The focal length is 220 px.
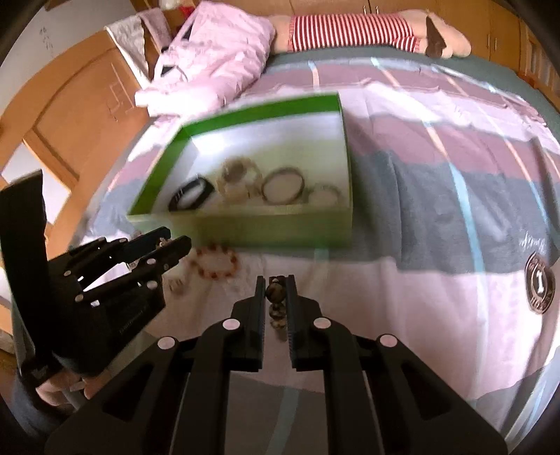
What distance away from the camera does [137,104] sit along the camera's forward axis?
46.1 centimetres

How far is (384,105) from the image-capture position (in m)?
0.324

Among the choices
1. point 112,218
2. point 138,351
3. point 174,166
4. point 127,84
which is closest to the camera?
point 138,351

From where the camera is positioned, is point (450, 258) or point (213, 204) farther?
point (213, 204)

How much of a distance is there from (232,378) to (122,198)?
460 mm

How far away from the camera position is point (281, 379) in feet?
0.538

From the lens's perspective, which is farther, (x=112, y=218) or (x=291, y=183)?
(x=112, y=218)

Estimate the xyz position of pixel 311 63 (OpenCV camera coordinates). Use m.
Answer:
(0.106, -0.509, 0.516)

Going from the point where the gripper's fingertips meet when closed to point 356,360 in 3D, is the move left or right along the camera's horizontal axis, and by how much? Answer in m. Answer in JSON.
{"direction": "right", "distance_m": 0.023}

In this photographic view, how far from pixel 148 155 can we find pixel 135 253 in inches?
17.59

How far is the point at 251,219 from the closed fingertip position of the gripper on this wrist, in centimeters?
7.9

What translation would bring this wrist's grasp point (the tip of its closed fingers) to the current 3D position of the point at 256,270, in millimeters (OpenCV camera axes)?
(-24, 10, 101)

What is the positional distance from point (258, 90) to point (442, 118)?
45.2cm

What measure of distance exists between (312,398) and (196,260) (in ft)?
0.679

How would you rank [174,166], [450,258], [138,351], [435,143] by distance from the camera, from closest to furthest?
[450,258] → [138,351] → [435,143] → [174,166]

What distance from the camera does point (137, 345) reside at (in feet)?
0.700

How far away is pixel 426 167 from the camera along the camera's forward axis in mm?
231

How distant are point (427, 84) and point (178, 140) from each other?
577 millimetres

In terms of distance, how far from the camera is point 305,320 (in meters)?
0.080

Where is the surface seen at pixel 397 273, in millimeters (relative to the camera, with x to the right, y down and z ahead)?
(113, 42, 176)

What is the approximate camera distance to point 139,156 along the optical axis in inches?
19.90

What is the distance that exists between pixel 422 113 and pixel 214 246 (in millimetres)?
419

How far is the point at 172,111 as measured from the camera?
48.8 cm

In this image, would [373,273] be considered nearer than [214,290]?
Yes

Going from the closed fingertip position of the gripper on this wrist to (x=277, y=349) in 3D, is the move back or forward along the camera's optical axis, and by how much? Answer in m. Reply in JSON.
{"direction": "forward", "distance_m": 0.051}

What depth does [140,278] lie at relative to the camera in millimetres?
117

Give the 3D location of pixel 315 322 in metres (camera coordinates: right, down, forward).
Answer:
(0.015, 0.036, 0.075)
